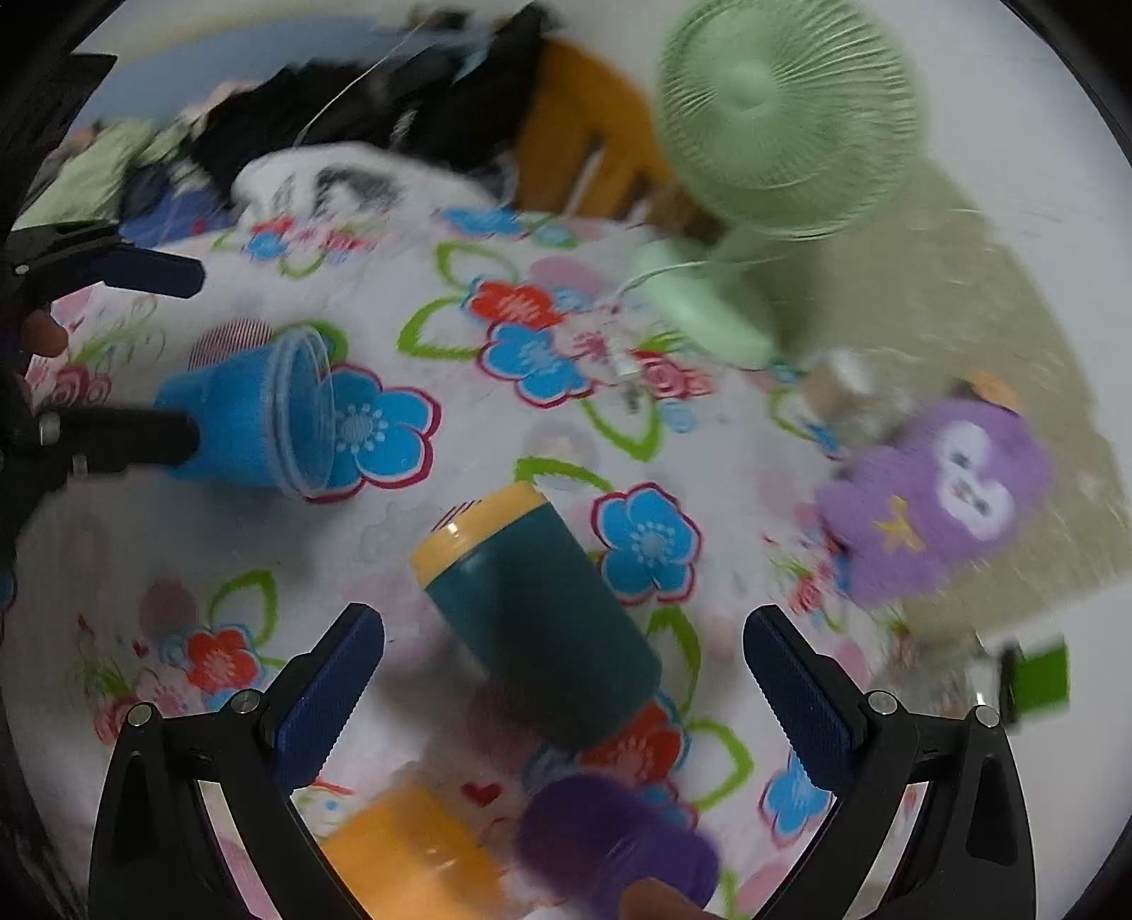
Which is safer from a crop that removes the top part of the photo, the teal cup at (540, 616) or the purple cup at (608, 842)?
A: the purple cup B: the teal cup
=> A: the purple cup
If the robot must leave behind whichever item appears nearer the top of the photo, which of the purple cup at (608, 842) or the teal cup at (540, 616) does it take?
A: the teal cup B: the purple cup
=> B: the purple cup
